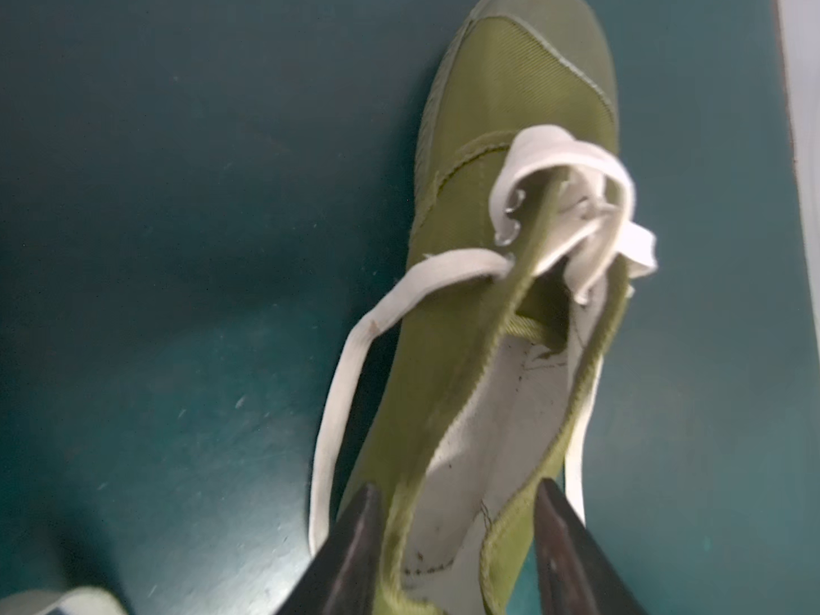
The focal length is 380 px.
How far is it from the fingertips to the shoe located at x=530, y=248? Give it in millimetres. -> 64
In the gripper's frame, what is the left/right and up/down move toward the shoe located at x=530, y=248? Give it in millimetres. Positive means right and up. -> (19, 55)
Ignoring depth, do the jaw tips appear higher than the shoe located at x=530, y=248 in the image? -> no
